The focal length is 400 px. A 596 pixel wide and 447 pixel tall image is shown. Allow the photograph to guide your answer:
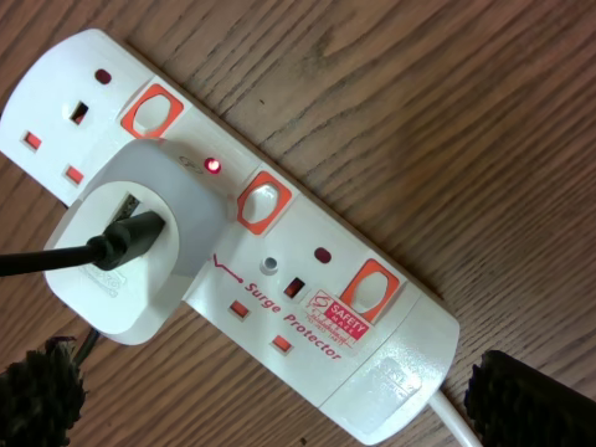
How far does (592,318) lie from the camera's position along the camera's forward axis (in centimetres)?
17.4

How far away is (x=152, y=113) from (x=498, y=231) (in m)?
0.15

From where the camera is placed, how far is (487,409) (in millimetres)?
93

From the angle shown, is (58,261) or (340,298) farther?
(340,298)

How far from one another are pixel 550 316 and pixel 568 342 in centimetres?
1.4

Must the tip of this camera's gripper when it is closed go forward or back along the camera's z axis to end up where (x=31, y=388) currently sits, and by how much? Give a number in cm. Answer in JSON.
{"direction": "back", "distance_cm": 2.1}

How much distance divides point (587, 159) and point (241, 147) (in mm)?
137

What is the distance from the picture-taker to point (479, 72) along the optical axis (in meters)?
0.16

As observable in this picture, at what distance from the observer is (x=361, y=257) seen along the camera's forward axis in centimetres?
15.7

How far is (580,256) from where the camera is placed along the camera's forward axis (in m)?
0.17

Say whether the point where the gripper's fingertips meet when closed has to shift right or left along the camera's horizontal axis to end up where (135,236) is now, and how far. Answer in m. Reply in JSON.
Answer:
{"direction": "left", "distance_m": 0.041}

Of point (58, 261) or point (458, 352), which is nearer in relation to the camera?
point (58, 261)

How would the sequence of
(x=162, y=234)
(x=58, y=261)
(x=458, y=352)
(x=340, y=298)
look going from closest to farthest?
(x=58, y=261)
(x=162, y=234)
(x=340, y=298)
(x=458, y=352)

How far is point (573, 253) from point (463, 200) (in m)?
0.05

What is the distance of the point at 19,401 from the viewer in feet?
0.23

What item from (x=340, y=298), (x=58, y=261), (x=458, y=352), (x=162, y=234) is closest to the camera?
(x=58, y=261)

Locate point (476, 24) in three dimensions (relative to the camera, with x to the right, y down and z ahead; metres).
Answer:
(0.069, -0.078, 0.158)

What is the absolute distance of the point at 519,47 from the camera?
158 millimetres

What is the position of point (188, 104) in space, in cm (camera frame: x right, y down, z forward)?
(-4.3, -4.6, 15.5)

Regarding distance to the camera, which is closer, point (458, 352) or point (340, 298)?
point (340, 298)

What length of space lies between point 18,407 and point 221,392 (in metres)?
0.14

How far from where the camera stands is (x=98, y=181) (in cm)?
12.6

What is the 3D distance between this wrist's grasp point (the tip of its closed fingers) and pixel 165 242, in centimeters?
5.4

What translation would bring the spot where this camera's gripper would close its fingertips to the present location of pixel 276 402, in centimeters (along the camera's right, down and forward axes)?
(-0.7, 5.4, 10.3)

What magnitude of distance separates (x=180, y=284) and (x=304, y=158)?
0.251ft

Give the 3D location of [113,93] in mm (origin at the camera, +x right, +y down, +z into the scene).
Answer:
(-71, -50, 152)

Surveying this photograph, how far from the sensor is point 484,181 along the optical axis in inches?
6.62
